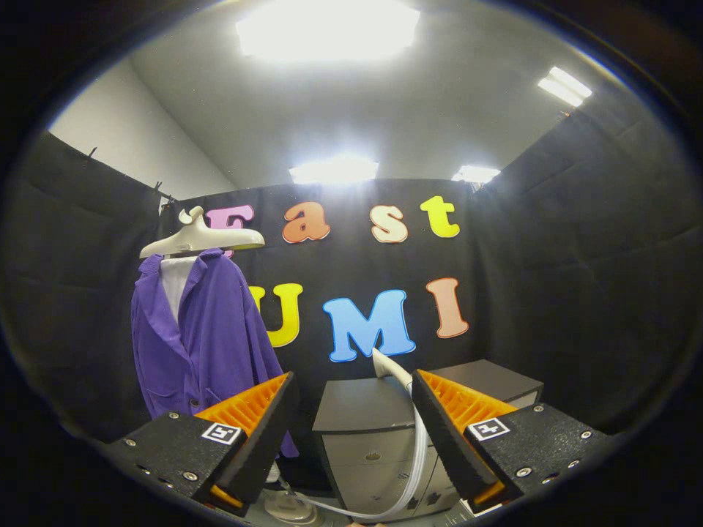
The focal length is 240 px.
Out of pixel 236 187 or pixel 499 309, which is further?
pixel 236 187

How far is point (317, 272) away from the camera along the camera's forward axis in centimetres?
102.6

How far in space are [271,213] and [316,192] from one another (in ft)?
0.861

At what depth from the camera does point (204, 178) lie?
7.438ft

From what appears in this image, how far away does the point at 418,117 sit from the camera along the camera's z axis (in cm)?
209.3

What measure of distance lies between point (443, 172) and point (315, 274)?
3120 mm

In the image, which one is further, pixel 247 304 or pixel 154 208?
pixel 154 208

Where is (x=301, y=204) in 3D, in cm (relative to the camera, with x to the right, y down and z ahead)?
(-24.9, -33.8, 114.8)

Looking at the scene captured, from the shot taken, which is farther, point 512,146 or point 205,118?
point 512,146

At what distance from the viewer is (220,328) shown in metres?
0.424

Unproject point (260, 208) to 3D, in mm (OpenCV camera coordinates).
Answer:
(-452, -318, 1107)

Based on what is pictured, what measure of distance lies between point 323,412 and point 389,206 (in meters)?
1.061

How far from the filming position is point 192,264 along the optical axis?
1.532ft

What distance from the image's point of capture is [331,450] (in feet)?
1.100

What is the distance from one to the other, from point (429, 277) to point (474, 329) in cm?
34.9

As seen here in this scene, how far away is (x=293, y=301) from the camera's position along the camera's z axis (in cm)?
96.2

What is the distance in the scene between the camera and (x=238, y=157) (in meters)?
2.577
